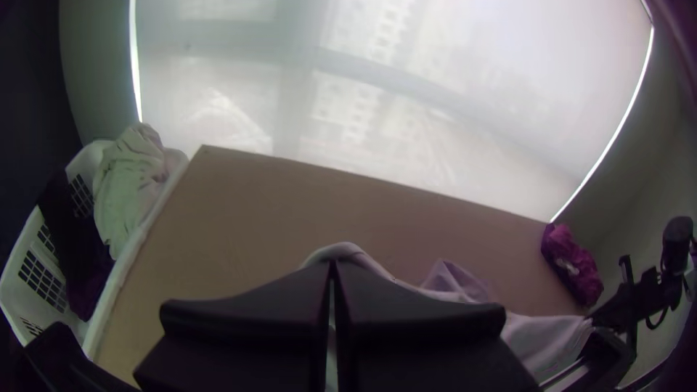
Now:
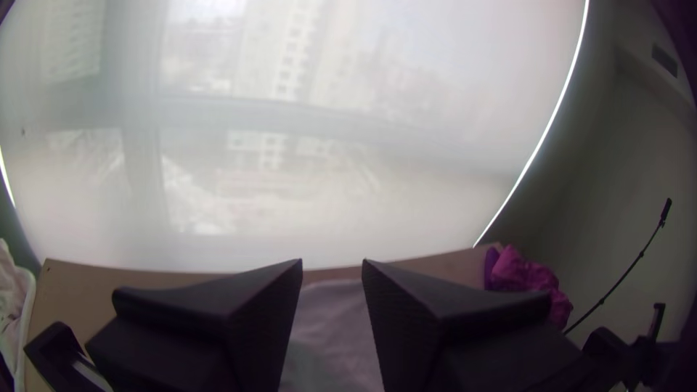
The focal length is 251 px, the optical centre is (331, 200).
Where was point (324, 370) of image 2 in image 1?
[435, 252]
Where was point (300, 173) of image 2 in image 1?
[424, 129]
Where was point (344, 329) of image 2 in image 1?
[448, 232]
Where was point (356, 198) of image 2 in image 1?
[458, 159]
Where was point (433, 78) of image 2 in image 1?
[525, 80]
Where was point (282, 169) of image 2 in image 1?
[412, 122]
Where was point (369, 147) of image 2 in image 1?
[474, 121]
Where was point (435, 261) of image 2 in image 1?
[509, 216]
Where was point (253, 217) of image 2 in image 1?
[379, 156]
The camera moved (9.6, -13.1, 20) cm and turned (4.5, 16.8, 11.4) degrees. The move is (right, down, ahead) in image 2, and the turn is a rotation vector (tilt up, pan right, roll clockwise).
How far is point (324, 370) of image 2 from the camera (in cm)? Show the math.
Match in image 1: (435, 252)
Lens distortion: too large to triangulate
Depth by eye ≈ 29.9 cm
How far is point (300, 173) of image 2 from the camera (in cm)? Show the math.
Match in image 1: (424, 129)
Lens distortion: too large to triangulate
Depth by eye ≈ 58.4 cm
